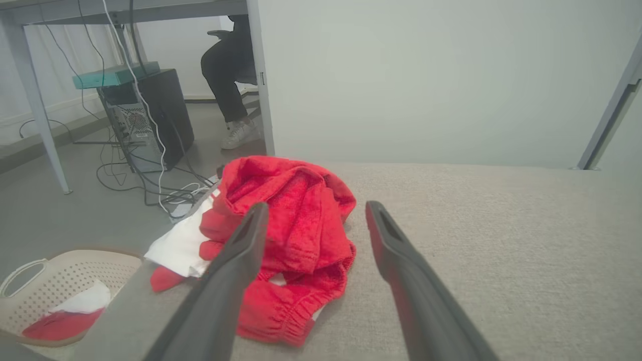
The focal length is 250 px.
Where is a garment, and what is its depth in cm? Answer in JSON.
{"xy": [286, 226], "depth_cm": 20.7}
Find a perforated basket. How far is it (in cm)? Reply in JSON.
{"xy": [55, 290], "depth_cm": 59.5}
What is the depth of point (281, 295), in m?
0.194
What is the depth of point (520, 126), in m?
0.701
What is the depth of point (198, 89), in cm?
279.6
